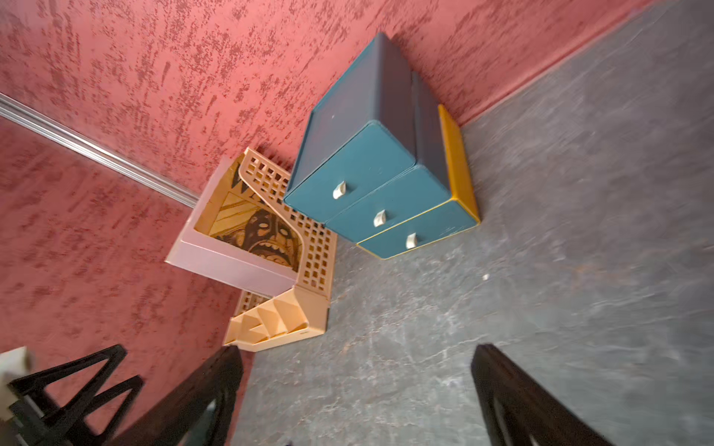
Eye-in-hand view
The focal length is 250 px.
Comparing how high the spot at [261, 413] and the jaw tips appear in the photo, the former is lower.
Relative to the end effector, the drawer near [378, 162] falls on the right.
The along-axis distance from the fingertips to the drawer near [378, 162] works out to 9 inches.
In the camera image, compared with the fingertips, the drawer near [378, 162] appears higher.
